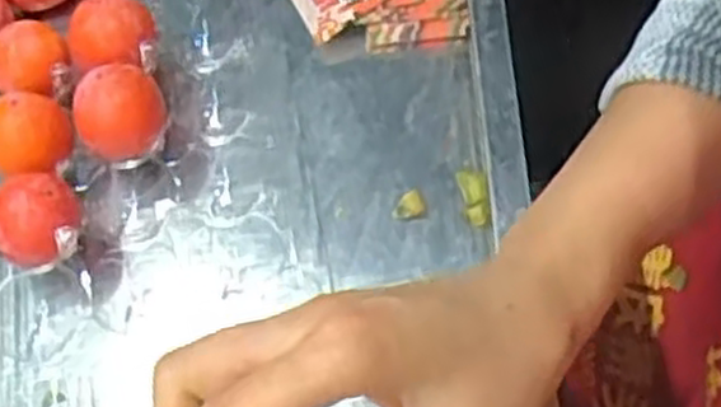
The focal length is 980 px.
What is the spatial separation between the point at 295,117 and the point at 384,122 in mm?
48

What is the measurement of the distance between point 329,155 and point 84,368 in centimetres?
15.5

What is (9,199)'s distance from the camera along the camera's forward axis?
0.455m

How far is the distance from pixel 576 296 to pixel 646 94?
9.7 centimetres

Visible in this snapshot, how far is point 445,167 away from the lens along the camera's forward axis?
0.485m

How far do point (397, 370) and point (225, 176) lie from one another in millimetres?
217

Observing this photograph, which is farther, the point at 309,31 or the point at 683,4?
the point at 309,31

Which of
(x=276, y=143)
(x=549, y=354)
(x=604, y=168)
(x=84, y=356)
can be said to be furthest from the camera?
(x=276, y=143)

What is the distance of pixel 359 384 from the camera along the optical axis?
0.307 metres

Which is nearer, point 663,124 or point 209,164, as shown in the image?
point 663,124

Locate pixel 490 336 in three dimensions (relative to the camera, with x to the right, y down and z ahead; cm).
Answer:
(4.3, 4.4, 32.2)

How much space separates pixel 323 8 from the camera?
20.90 inches

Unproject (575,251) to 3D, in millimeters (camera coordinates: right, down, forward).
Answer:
(75, 17, 342)

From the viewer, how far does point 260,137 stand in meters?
0.510

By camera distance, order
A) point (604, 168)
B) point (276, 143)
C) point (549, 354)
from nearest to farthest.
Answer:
point (549, 354), point (604, 168), point (276, 143)

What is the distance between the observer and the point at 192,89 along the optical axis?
20.44 inches

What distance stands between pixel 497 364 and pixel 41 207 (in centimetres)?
23.9

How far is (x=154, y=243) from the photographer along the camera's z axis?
0.484 metres

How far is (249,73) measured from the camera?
0.529 meters

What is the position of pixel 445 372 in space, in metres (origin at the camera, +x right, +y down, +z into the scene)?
(0.027, 0.054, 0.314)

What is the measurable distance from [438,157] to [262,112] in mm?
100

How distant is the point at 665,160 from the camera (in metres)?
0.360

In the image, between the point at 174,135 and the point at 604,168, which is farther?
the point at 174,135
